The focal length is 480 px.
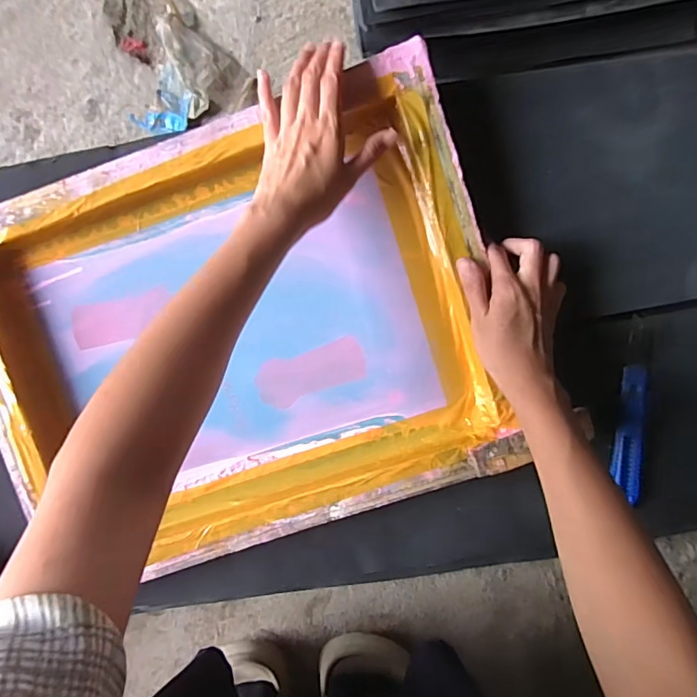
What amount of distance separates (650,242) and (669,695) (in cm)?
35.4

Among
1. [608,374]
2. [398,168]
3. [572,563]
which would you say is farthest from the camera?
[608,374]

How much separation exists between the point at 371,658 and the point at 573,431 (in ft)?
1.003

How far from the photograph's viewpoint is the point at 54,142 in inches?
19.30

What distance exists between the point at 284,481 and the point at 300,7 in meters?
0.475

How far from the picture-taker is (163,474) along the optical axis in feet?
0.824

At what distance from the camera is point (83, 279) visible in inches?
17.12

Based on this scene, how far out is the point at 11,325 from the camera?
0.423 m

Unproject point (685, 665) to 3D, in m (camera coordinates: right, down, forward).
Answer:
(0.186, 0.177, 0.281)

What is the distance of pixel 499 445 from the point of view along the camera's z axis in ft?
1.368

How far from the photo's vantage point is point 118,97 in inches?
19.38

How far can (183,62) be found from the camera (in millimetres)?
482

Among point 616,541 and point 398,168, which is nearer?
point 616,541

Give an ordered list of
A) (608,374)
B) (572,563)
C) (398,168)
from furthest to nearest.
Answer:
(608,374) > (398,168) > (572,563)

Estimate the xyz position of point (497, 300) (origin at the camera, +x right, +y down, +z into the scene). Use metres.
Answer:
(0.117, -0.037, 0.398)

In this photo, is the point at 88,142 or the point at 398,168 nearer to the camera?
the point at 398,168

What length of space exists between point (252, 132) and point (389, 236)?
146 mm

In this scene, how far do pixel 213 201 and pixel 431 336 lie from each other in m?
0.236

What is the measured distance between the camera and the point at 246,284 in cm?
31.1

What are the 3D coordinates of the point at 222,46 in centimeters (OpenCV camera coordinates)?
(-13.0, -30.5, 49.1)

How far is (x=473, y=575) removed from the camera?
515mm

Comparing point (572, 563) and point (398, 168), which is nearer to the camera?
point (572, 563)

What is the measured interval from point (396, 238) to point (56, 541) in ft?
1.140
